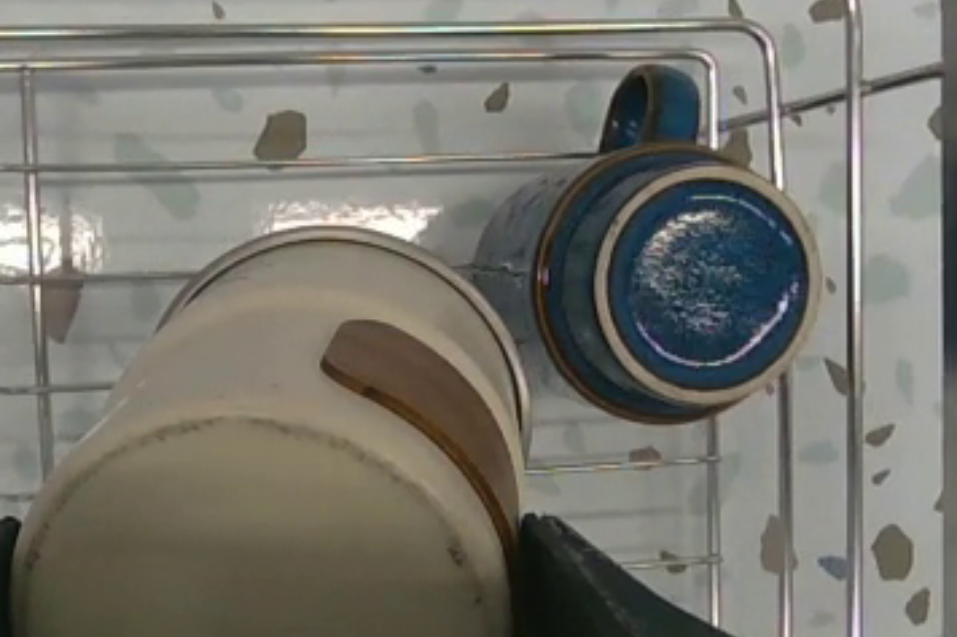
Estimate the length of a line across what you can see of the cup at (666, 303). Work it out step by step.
Physical size ≈ 6.0 cm
Edges: (594, 159), (719, 409)
Size in the image = √((719 - 594)² + (409 - 159)²) = 280 px
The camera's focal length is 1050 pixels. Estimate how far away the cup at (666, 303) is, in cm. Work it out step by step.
Depth = focal length · physical size / size in the image = 1050 · 6.0 / 280 = 22.5 cm
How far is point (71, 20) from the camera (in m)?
0.30
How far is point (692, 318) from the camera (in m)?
0.22
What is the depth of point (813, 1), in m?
0.33
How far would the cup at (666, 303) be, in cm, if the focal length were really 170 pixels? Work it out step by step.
Depth = focal length · physical size / size in the image = 170 · 6.0 / 280 = 3.6 cm
